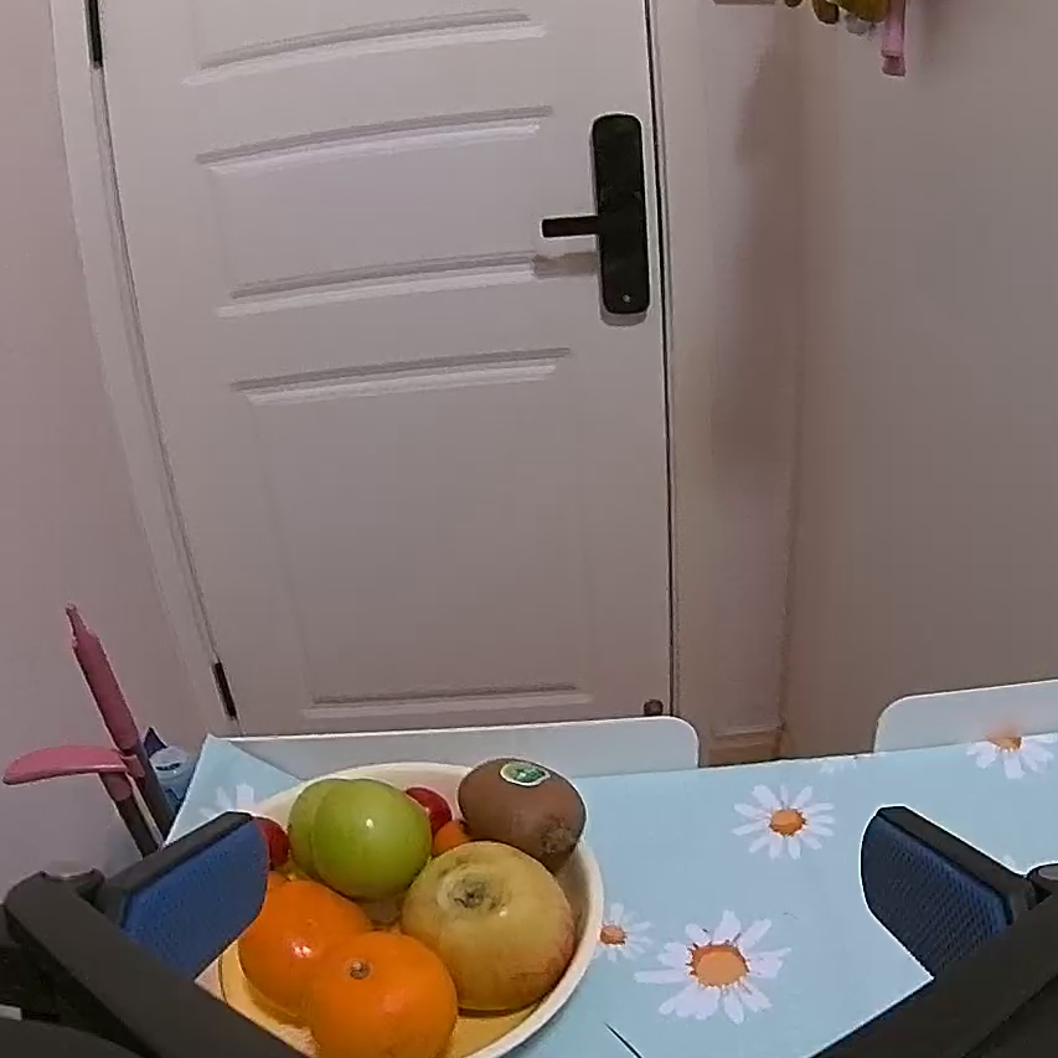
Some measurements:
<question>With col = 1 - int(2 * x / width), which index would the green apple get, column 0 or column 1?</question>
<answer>column 1</answer>
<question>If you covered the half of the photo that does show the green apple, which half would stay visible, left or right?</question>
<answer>right</answer>
